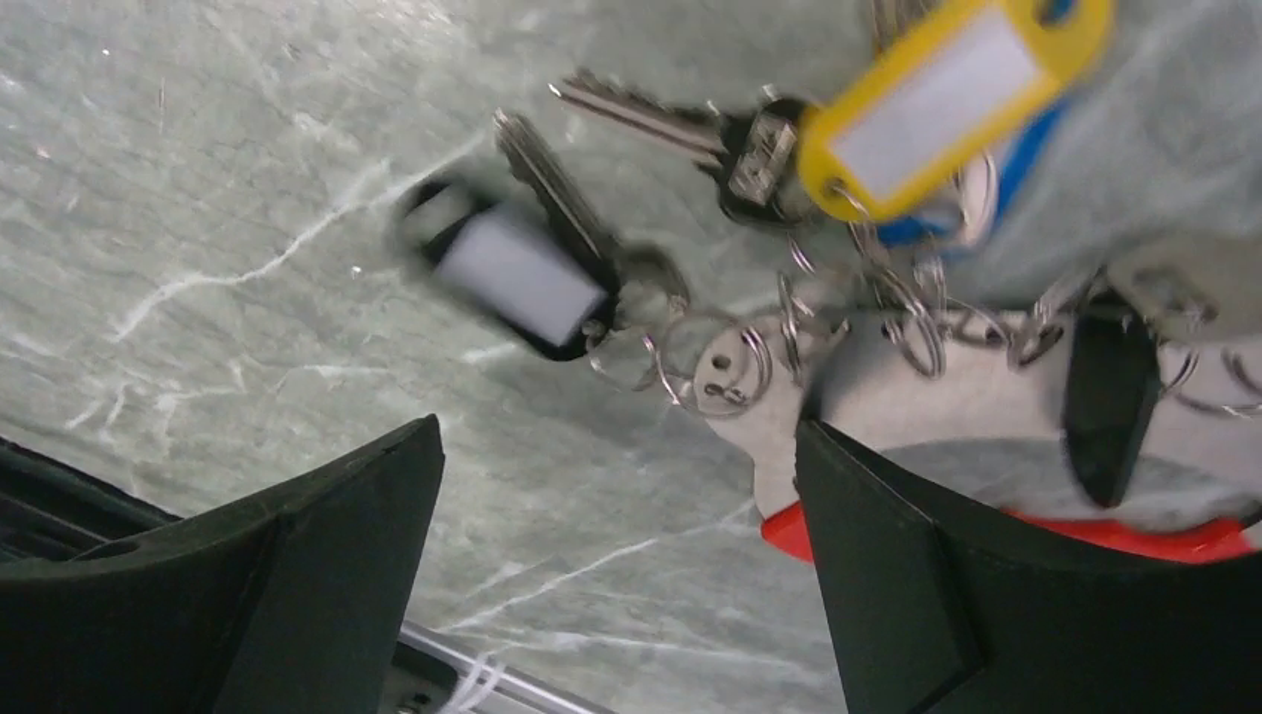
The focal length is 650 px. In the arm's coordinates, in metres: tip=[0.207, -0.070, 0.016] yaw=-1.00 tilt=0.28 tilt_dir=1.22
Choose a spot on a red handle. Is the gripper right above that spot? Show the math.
Red handle: at (1216, 542)
Going straight down, the gripper lands at: (627, 402)
Offset right in the image ≈ 0.143 m
Offset up in the image ≈ -0.024 m
Image right, in the arm's axes = (cos(yaw), sin(yaw)) = (cos(-1.00), sin(-1.00)) = (0.540, -0.841)
Image up, in the arm's axes = (-sin(yaw), cos(yaw)) = (0.841, 0.540)
Move = offset right · image right + offset up · image up = 0.143 · (0.540, -0.841) + (-0.024) · (0.841, 0.540) = (0.057, -0.133) m
Goal = tip + move = (0.207, -0.070) + (0.057, -0.133) = (0.264, -0.203) m
Length of the move = √(0.057² + (-0.133)²) = 0.145 m
Lined up (within 0.02 m)? 0.145 ≥ 0.02, so no
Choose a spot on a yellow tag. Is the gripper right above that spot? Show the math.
Yellow tag: at (979, 66)
Going straight down, the gripper lands at: (627, 402)
Offset right in the image ≈ 0.056 m
Offset up in the image ≈ 0.082 m
Image right, in the arm's axes = (cos(yaw), sin(yaw)) = (cos(-1.00), sin(-1.00)) = (0.540, -0.841)
Image up, in the arm's axes = (-sin(yaw), cos(yaw)) = (0.841, 0.540)
Move = offset right · image right + offset up · image up = 0.056 · (0.540, -0.841) + 0.082 · (0.841, 0.540) = (0.099, -0.003) m
Goal = tip + move = (0.207, -0.070) + (0.099, -0.003) = (0.306, -0.073) m
Length of the move = √(0.099² + (-0.003)²) = 0.099 m
Lined up (within 0.02 m)? 0.099 ≥ 0.02, so no
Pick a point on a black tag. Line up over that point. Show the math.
Black tag: at (1115, 368)
Going straight down, the gripper lands at: (627, 402)
Offset right in the image ≈ 0.098 m
Offset up in the image ≈ 0.027 m
Image right, in the arm's axes = (cos(yaw), sin(yaw)) = (cos(-1.00), sin(-1.00)) = (0.540, -0.841)
Image up, in the arm's axes = (-sin(yaw), cos(yaw)) = (0.841, 0.540)
Move = offset right · image right + offset up · image up = 0.098 · (0.540, -0.841) + 0.027 · (0.841, 0.540) = (0.076, -0.068) m
Goal = tip + move = (0.207, -0.070) + (0.076, -0.068) = (0.283, -0.138) m
Length of the move = √(0.076² + (-0.068)²) = 0.102 m
Lined up already (within 0.02 m)? 0.102 ≥ 0.02, so no
